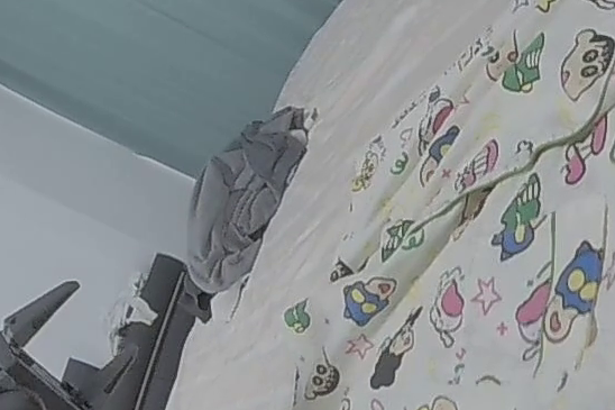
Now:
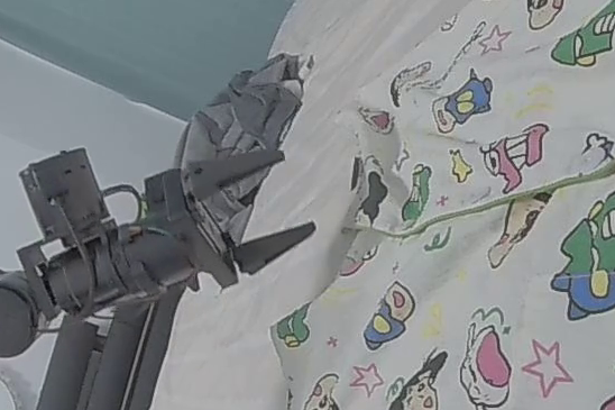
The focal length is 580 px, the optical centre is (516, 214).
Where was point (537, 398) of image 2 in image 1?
[479, 316]
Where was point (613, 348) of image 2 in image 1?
[526, 272]
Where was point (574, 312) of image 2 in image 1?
[504, 256]
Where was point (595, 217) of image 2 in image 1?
[520, 193]
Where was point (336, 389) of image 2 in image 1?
[334, 359]
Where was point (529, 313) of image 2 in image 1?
[476, 264]
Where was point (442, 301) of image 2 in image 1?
[419, 270]
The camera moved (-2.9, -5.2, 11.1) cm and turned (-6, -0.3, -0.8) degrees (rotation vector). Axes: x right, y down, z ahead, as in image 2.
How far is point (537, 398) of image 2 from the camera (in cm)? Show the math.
Same point in image 1: (479, 316)
Lens distortion: small
Without the rotation = (479, 316) rotated by (6, 0.3, 0.8) degrees = (482, 254)
Disparity in y = 254 - 398 = -144 px
Pixels from centre = 254 - 214 = 40 px
Depth = (focal length * move down - pixels from centre * move ahead) / disparity = (580 * (-5.2) - 40 * 11.1) / (-144) = (-3016 - 444) / (-144) = -3460 / (-144) = 24.0 cm
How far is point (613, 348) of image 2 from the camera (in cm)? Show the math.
Same point in image 1: (526, 272)
Lens distortion: small
Without the rotation = (526, 272) rotated by (6, 0.3, 0.8) degrees = (529, 211)
Disparity in y = 211 - 348 = -137 px
Pixels from centre = 211 - 214 = -3 px
Depth = (focal length * move down - pixels from centre * move ahead) / disparity = (580 * (-5.2) - (-3) * 11.1) / (-137) = (-3016 - (-33.3)) / (-137) = -2982.7 / (-137) = 21.8 cm
